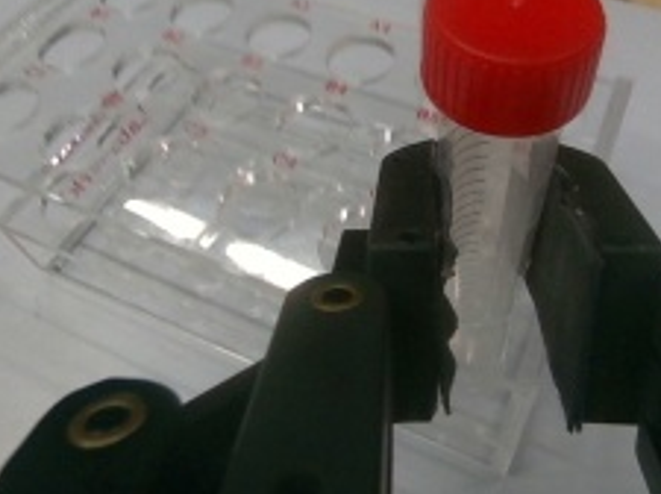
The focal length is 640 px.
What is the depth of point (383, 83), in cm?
15.4
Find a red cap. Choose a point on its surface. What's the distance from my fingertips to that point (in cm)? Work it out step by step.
Where the fingertips would meet: at (475, 201), depth ~ 11.2 cm
Red cap: at (515, 27), depth ~ 5.7 cm
Forward = object depth - fingertip depth = 5.7 - 11.2 = -5.5 cm
Right of the fingertips ~ -0.1 cm
Down from the fingertips ~ -1.9 cm
Straight-line distance = sqrt(forward**2 + right**2 + down**2) = sqrt((-5.5)**2 + (-0.1)**2 + (-1.9)**2) = 5.8 cm
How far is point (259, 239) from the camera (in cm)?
13.0
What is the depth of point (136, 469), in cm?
5.2
